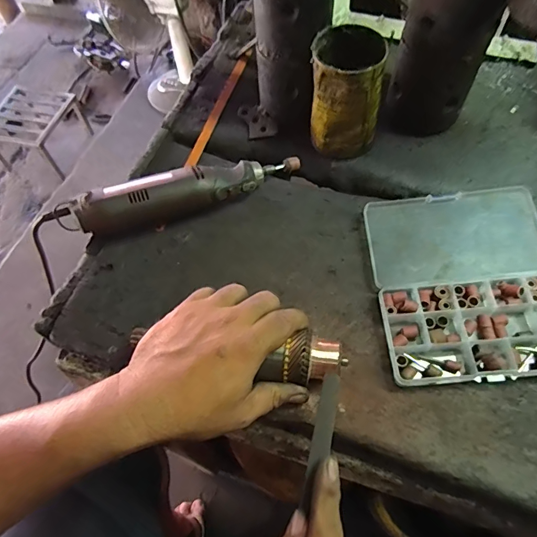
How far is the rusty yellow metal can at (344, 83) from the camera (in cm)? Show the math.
Edge pixels: (350, 24), (348, 159)
True span ≈ 14.7 cm
Apparent span = √((350 − 348)² + (159 − 24)²) = 135 px
Focal length ≈ 420 px
Distance from the camera = focal length × true span / apparent span = 420 × 14.7 / 135 = 45.7 cm
